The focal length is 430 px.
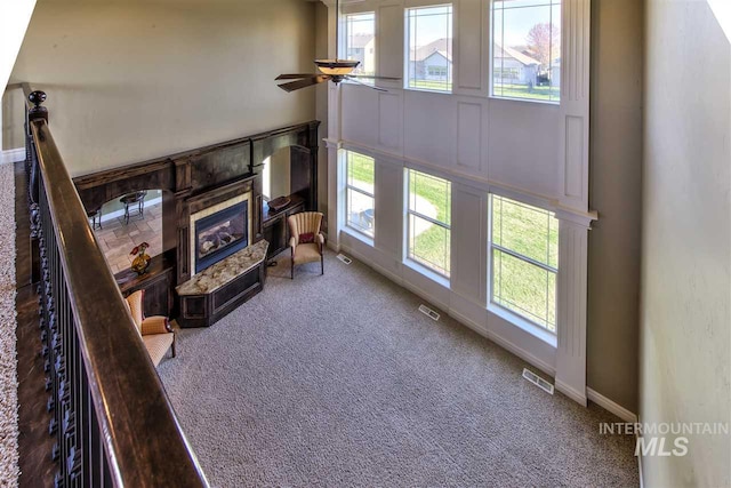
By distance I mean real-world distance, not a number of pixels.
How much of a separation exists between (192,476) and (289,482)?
4.00 metres

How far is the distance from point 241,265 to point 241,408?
2.62 meters

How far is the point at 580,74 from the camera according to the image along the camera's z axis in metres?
4.23

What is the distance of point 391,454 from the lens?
4.22m

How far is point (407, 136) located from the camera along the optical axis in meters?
6.73

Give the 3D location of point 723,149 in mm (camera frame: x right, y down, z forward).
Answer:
(1183, -313, 1434)

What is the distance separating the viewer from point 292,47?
763cm

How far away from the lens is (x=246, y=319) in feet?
21.1

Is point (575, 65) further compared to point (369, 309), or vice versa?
point (369, 309)

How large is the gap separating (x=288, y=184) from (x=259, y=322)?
3588 mm

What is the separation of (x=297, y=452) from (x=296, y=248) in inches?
164

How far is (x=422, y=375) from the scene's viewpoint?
533cm

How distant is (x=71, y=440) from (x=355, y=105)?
7.25 metres

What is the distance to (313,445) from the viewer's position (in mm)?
4324

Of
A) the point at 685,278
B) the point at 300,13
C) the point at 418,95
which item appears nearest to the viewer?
the point at 685,278

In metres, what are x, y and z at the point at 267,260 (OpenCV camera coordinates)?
(-1.82, 0.30, 8.10)

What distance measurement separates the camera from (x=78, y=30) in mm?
4711

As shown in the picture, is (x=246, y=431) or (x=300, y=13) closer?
(x=246, y=431)

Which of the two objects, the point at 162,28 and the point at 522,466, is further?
the point at 162,28

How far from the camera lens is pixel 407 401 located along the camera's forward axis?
4.90 metres

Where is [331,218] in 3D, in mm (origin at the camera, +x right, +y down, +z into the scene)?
(-671, -501, 8648)

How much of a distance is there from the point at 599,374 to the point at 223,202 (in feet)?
18.2

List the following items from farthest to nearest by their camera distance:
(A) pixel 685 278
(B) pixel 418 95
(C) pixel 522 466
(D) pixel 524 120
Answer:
(B) pixel 418 95
(D) pixel 524 120
(C) pixel 522 466
(A) pixel 685 278
